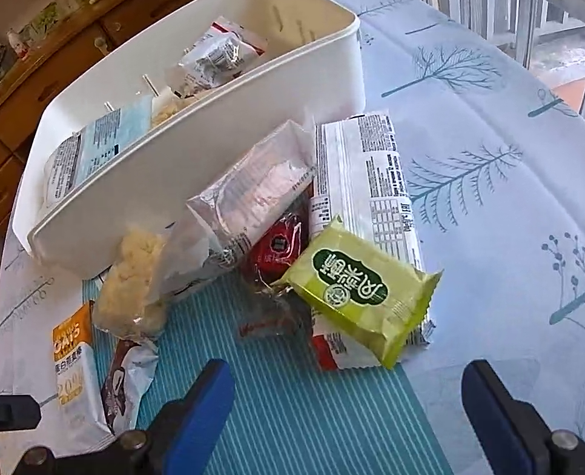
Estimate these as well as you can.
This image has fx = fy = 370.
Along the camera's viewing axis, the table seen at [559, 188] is 20.6 centimetres out.
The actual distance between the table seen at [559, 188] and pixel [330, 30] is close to 21.8 centimetres.
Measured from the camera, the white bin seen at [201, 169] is 26.3 centimetres away.
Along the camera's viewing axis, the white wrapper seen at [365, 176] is 20.8 centimetres out.
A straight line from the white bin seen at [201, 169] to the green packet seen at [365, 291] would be 16.1 centimetres long.
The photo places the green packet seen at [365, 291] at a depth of 15.8 centimetres.
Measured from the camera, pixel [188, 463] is 7.6 centimetres away.
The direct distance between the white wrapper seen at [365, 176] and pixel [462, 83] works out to 16.2 centimetres.
